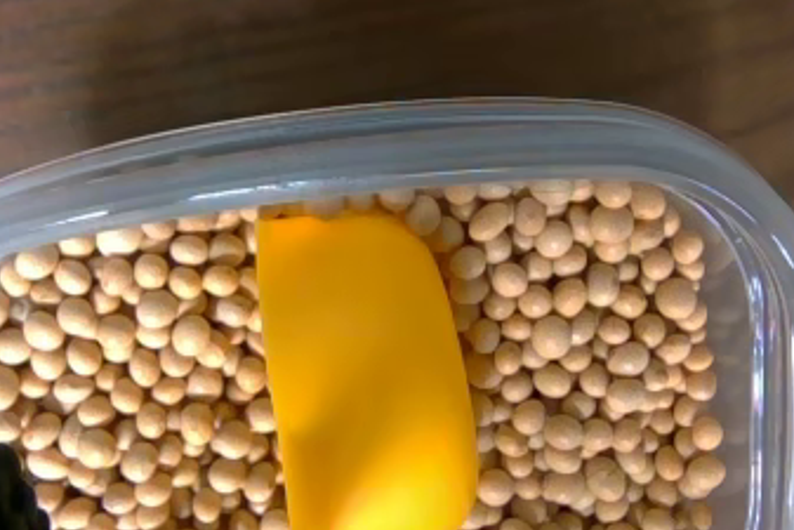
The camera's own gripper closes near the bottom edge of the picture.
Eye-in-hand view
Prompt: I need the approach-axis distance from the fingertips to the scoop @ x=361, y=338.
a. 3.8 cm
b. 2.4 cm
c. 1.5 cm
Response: a

